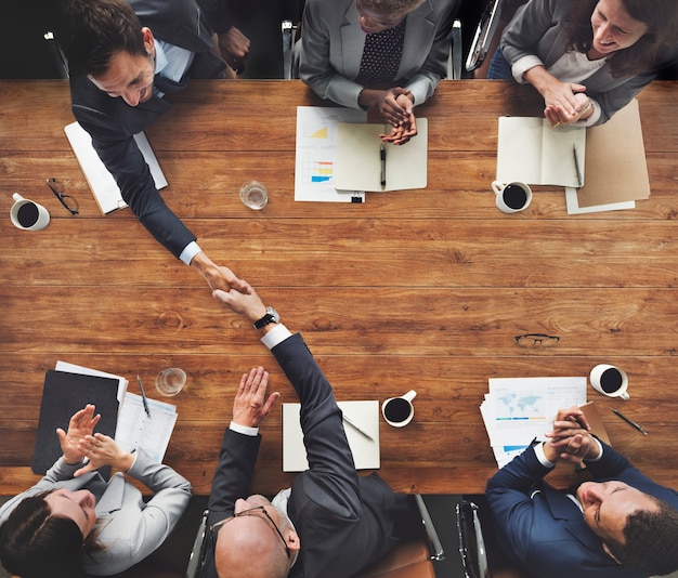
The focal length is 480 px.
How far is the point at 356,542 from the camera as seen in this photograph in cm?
156

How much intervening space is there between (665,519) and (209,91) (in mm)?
2086

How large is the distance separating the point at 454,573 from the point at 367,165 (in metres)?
1.88

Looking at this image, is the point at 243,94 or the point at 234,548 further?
the point at 243,94

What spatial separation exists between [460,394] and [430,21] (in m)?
1.29

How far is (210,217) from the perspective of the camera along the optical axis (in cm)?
171

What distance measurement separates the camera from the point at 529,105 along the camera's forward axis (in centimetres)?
174

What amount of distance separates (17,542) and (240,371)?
838 millimetres

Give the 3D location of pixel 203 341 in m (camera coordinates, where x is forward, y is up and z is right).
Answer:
(1.68, -0.18, -0.48)

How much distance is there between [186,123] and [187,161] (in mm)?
140

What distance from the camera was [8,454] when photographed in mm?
1652

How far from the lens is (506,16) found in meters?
2.13

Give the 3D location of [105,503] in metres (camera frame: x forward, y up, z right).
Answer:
(1.62, -0.73, -0.79)

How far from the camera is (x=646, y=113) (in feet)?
5.67

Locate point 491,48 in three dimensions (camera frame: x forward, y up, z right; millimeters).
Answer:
(2139, 1078, 680)

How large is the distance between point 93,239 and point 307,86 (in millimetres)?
943

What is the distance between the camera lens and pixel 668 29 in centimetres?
143

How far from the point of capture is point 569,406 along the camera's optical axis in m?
1.66

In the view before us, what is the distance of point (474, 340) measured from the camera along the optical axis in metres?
1.69

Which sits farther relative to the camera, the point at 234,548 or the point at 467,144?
the point at 467,144
